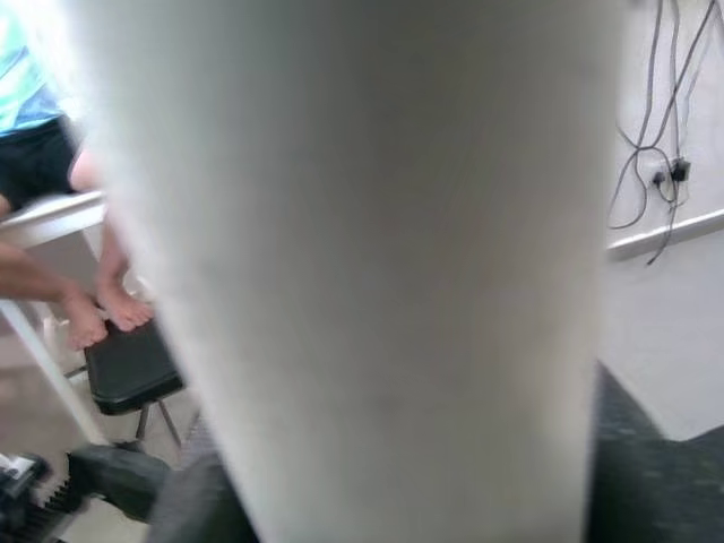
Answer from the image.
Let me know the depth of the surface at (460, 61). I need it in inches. Looks like 1.7 in.
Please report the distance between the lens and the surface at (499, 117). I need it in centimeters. The camera is 4.6 cm from the surface at (499, 117).
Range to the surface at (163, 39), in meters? Depth: 0.042 m.
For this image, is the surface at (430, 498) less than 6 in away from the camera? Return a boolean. True
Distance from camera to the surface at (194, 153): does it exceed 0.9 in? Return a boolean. True
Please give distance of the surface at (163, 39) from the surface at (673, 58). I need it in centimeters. About 145.4 cm apart.
